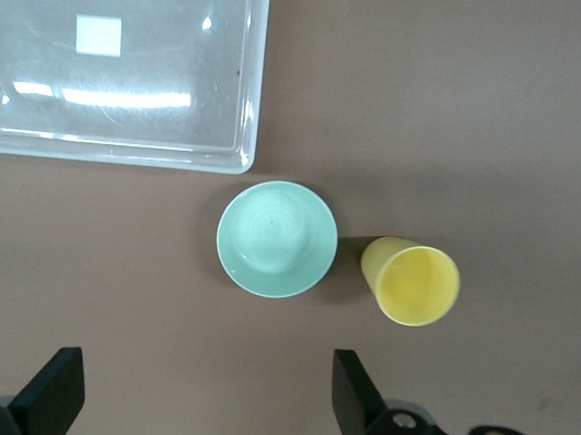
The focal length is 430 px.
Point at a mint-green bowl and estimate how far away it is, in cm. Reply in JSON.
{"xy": [278, 231], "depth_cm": 46.6}
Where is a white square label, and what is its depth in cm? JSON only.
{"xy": [97, 34], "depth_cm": 42.7}
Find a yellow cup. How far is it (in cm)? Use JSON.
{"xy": [411, 278], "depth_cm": 45.3}
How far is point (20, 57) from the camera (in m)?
0.43
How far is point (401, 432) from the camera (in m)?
0.10
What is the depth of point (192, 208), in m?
0.46
